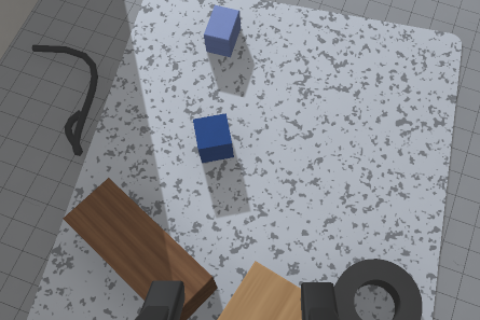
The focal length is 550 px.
Is the roll of tape near (398, 293) within a radius of 60 cm around the gripper fingertips?
Answer: yes
Measured only along the gripper's pointing direction, how far away from the fingertips is the block near (222, 30)? Use centimeters. Leave out the unit.
Answer: 33
What's the depth of the surface at (277, 73) in this frame? Use centimeters. Leave out the unit.
Answer: 46
How far would my fingertips travel in a straight line to get to the block near (214, 138)? Use centimeters. Leave out the unit.
Answer: 26
Compute the lateral displacement of the block near (138, 246) from the center of the fingertips. Use centimeters. Leave out the unit. Positive means left.
Answer: 8
Work out how far the surface at (79, 198) is from the camera's viewpoint. Use centimeters. Leave out the unit.
Answer: 42
How far vertically does the block near (222, 30) sit from the gripper's forward line, in the gripper's own frame? Use centimeters. Leave out the unit. Use signs: + is up.
Answer: 3
